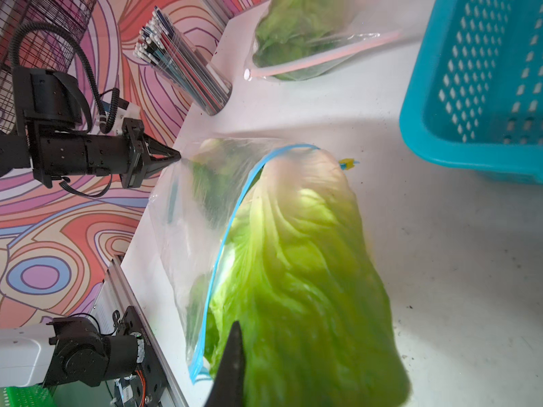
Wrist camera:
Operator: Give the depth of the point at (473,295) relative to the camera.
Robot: 19.5 cm
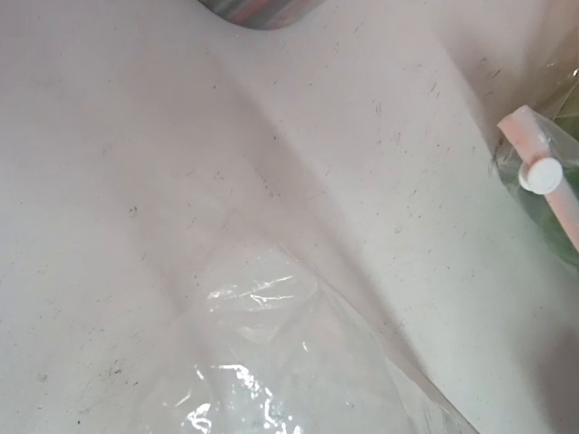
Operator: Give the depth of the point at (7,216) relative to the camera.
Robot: 16.2 cm
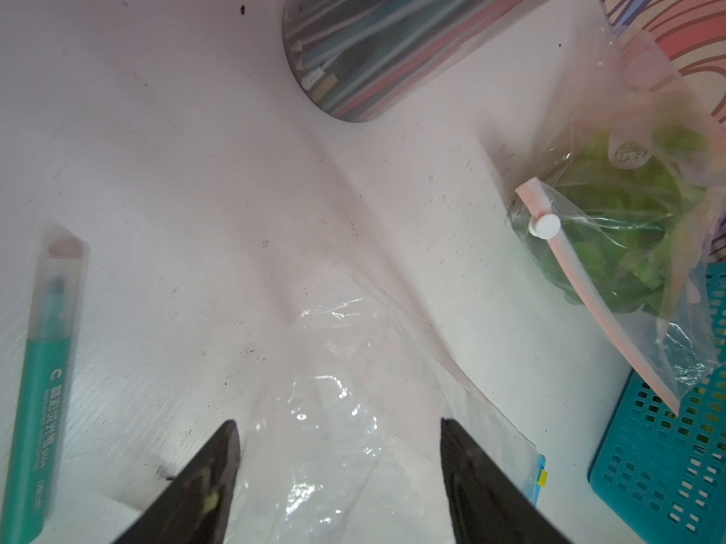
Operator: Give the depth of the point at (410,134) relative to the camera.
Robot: 21.6 cm
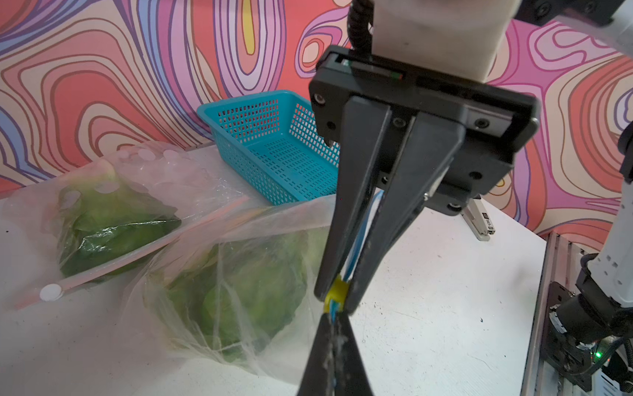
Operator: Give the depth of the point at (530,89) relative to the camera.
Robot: 57.0 cm
